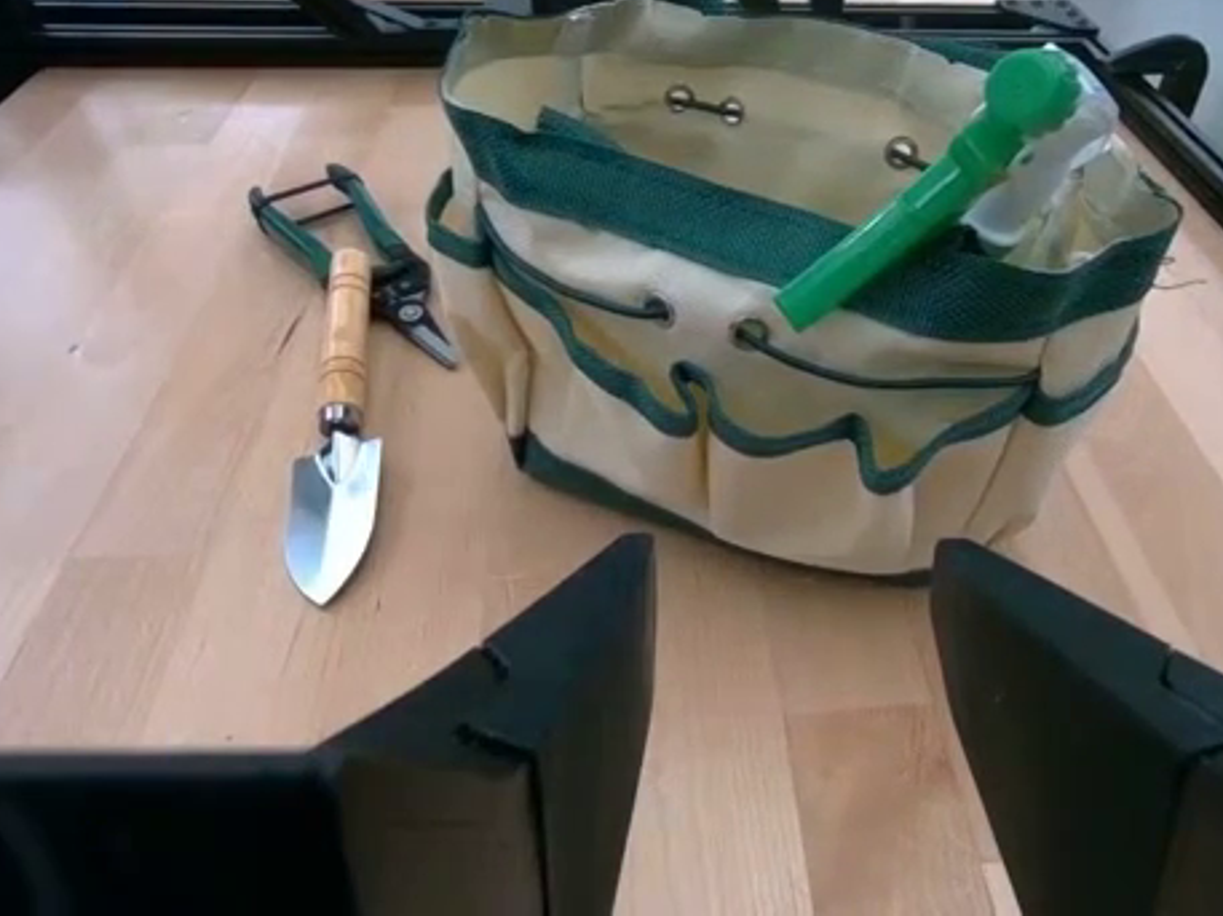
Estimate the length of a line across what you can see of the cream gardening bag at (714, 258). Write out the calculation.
Actual size: about 17.9 cm
Edge pixels: (449, 171), (1110, 388)
Apparent size = sqrt((1110 - 449)^2 + (388 - 171)^2) = 696 px
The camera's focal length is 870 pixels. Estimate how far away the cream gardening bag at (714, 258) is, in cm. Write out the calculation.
Distance from the camera = focal length * actual size / apparent size = 870 * 17.9 / 696 = 22.4 cm
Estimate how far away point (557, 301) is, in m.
0.231
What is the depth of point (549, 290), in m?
0.228
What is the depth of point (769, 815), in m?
0.239
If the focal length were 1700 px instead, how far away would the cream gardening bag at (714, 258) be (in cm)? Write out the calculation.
Distance from the camera = focal length * actual size / apparent size = 1700 * 17.9 / 696 = 43.7 cm
